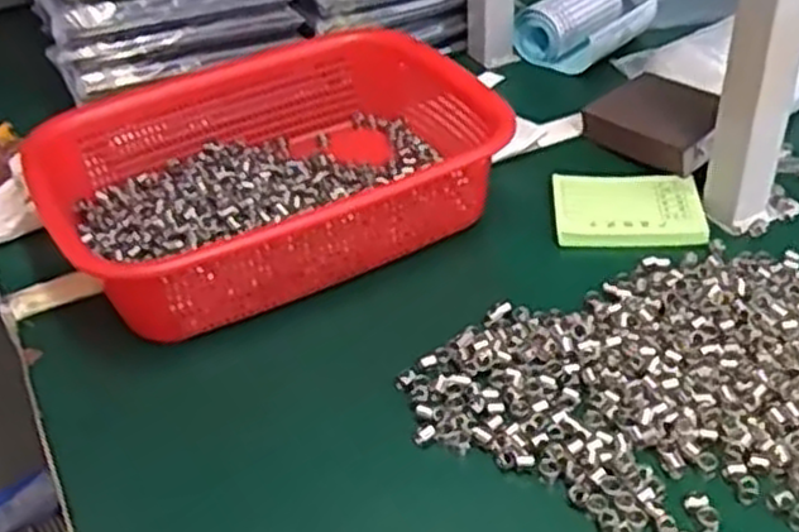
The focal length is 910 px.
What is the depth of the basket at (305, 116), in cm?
60.6
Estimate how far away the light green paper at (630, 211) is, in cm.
60.8
